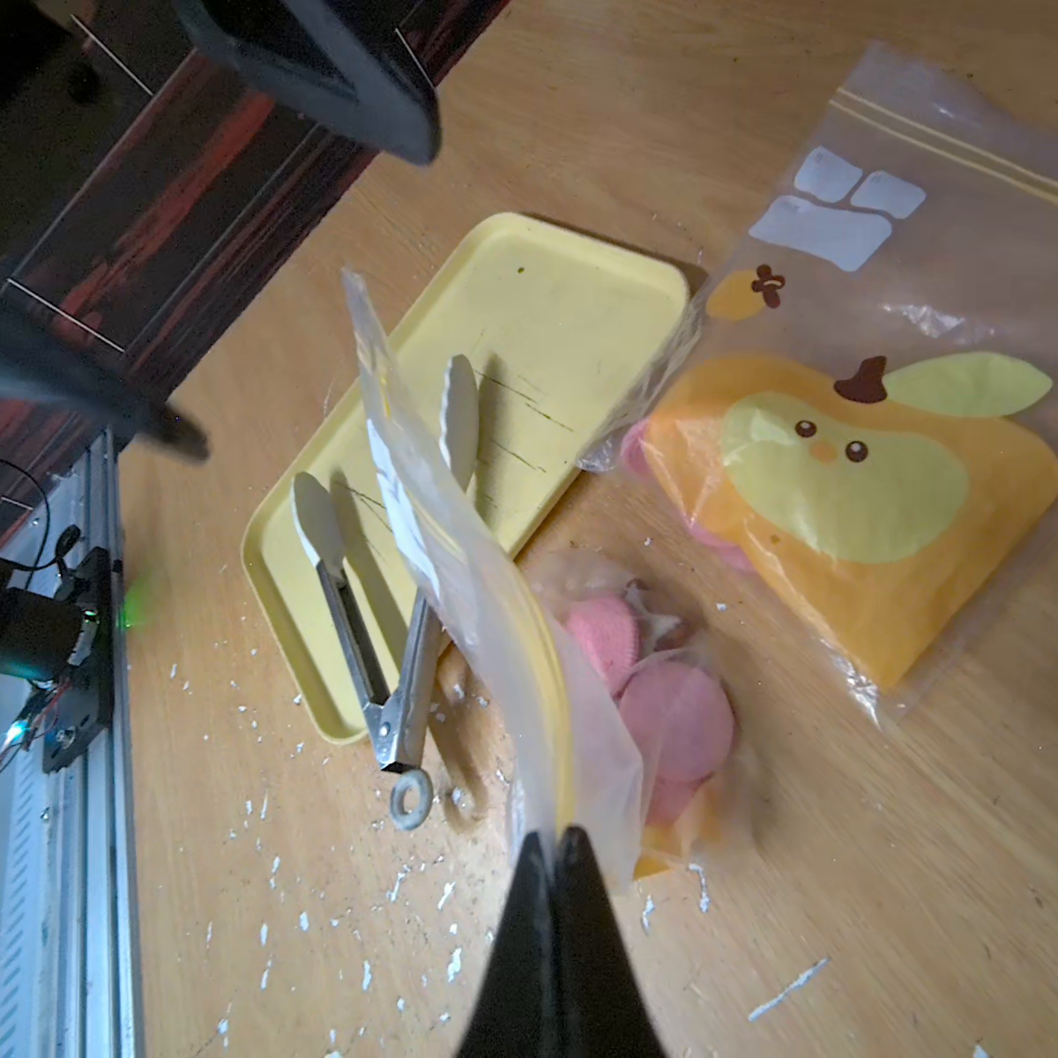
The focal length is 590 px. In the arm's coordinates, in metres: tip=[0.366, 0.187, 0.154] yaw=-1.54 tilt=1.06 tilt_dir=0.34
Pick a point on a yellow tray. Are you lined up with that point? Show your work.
Yellow tray: pixel (565, 310)
Where the gripper would land if lowered straight down: (743, 876)
Gap right in the picture ≈ -0.062 m
Gap up in the picture ≈ 0.287 m
Picture right, in the arm's axes = (cos(yaw), sin(yaw)) = (cos(-1.54), sin(-1.54)) = (0.031, -1.000)
Picture up, in the arm's axes = (-sin(yaw), cos(yaw)) = (1.000, 0.031)
Move = gap right × picture right + gap up × picture up = -0.062 × (0.031, -1.000) + 0.287 × (1.000, 0.031) = (0.285, 0.071) m
New position = tip + move = (0.366, 0.187) + (0.285, 0.071) = (0.651, 0.258) m
Distance to move = √(0.285² + 0.071²) = 0.294 m
Lined up (within 0.02 m)? 0.294 ≥ 0.02, so no
